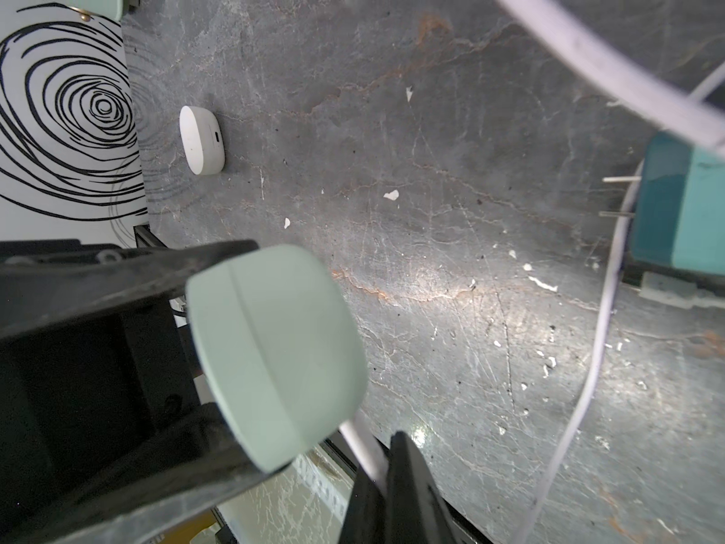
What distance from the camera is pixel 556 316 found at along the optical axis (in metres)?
0.15

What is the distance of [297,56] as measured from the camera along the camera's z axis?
23.3cm

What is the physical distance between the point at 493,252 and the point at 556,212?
36 mm

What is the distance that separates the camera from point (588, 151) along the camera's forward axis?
0.413ft

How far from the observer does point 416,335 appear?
205 millimetres

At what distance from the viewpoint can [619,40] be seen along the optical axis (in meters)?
0.11

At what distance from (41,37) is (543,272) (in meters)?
0.75

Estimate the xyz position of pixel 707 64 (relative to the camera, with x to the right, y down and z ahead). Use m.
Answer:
(0.119, -0.067, 0.099)

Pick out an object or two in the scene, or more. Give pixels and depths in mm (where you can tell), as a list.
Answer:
- white cable plug (361, 440)
- white earbud case (200, 138): 323 mm
- mint-green bluetooth headset case (277, 348): 64 mm
- unplugged teal adapter (724, 221): 77 mm

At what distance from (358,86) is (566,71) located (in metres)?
0.12

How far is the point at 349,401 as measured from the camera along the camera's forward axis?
0.07 meters

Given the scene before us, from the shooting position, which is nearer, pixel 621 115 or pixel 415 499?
pixel 415 499

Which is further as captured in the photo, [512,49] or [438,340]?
[438,340]

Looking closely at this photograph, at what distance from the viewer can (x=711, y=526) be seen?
0.12 metres

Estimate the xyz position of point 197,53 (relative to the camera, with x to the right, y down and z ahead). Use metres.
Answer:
(-0.176, -0.219, 0.336)

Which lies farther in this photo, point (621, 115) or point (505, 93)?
point (505, 93)

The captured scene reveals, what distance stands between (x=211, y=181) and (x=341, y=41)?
0.755 ft

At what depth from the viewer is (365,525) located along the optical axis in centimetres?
6.1
